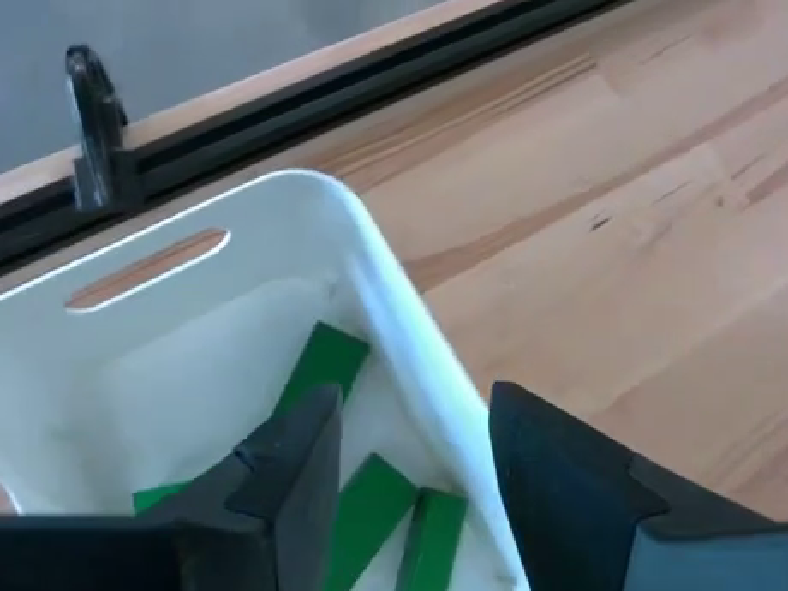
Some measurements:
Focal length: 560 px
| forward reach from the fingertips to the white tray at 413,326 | 7cm. |
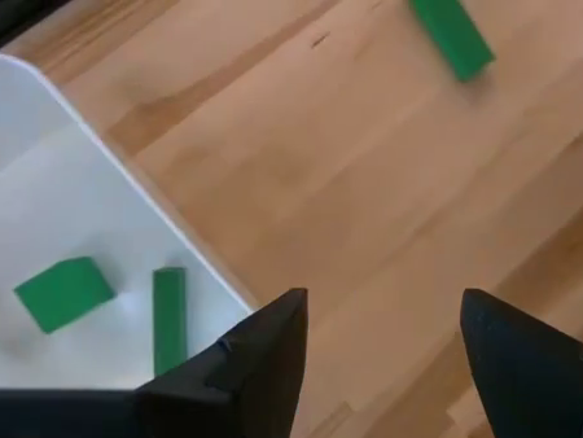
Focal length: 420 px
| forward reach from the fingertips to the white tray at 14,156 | 15cm. |
